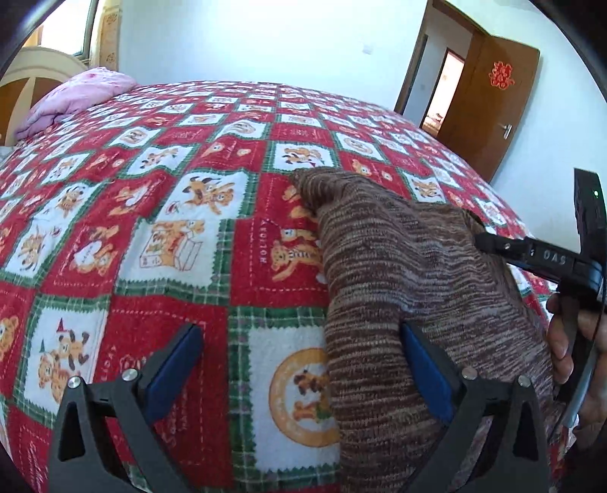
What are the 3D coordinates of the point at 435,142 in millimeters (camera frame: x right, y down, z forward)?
(488, -406, 635)

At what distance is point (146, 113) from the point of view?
0.383m

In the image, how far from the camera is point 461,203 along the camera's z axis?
12.13 inches

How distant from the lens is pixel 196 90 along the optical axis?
584 mm

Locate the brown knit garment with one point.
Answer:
[398, 272]

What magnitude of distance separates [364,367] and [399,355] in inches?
0.76

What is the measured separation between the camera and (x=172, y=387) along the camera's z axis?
2.98 inches

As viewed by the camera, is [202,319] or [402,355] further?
[202,319]

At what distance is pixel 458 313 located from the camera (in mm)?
127

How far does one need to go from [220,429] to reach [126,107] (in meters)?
0.785

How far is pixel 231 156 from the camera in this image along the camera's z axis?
251 mm

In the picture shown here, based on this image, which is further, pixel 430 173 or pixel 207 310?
pixel 430 173

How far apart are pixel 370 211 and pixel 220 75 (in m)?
2.065

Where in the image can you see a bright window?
(60, 30)

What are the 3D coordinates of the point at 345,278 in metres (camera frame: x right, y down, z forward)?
(0.026, 0.012, 0.124)

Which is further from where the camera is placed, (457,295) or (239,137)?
(239,137)

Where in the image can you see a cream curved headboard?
(42,68)

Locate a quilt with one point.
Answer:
(181,212)

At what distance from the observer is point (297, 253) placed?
168mm

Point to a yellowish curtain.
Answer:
(108,42)

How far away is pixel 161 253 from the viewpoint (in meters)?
0.146

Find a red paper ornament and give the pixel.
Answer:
(500, 74)

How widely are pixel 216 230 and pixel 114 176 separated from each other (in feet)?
0.591
